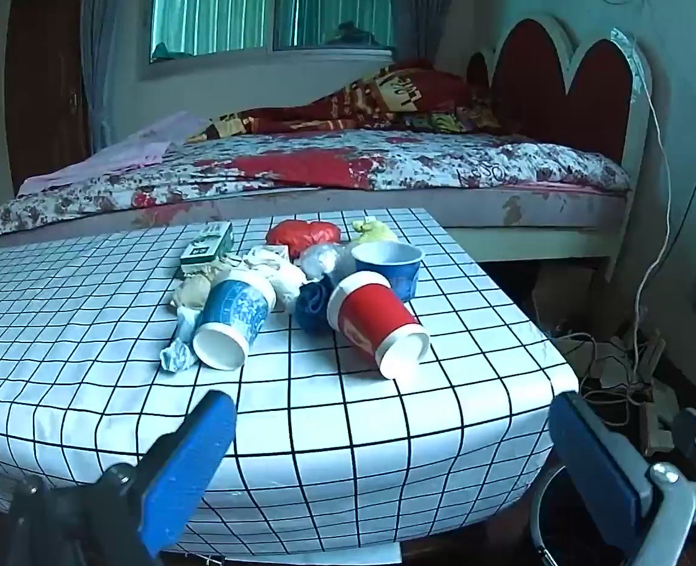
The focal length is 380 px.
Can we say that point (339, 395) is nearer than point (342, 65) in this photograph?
Yes

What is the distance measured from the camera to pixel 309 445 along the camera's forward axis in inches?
10.48

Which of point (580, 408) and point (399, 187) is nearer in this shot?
point (580, 408)

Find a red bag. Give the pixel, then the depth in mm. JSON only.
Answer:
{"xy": [302, 235], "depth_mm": 516}

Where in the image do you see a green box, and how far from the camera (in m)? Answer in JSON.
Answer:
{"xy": [207, 244], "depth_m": 0.518}

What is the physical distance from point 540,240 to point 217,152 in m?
0.92

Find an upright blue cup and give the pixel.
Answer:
(391, 262)

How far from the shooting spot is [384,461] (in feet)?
0.90

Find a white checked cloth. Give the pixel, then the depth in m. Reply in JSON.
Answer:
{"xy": [94, 348], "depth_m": 0.358}

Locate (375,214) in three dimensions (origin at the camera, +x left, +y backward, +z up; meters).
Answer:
(-0.051, -0.708, 0.131)

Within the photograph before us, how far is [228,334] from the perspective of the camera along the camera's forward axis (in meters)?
0.31

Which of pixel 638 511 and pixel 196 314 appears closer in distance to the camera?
pixel 638 511

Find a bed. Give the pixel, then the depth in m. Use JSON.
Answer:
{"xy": [308, 171], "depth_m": 0.783}

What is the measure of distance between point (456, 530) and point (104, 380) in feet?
1.65

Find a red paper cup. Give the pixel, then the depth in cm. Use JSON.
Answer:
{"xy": [378, 320], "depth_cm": 30.6}

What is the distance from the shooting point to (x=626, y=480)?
0.202 feet

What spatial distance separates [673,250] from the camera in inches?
29.33

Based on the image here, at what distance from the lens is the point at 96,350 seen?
355 millimetres

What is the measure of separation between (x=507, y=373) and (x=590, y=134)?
1113 mm

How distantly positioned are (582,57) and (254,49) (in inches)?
67.95

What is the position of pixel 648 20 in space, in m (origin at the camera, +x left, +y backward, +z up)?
(-0.875, -0.631, 0.815)

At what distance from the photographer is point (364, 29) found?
200.1 centimetres

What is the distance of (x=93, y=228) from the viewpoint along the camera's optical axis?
0.73 m
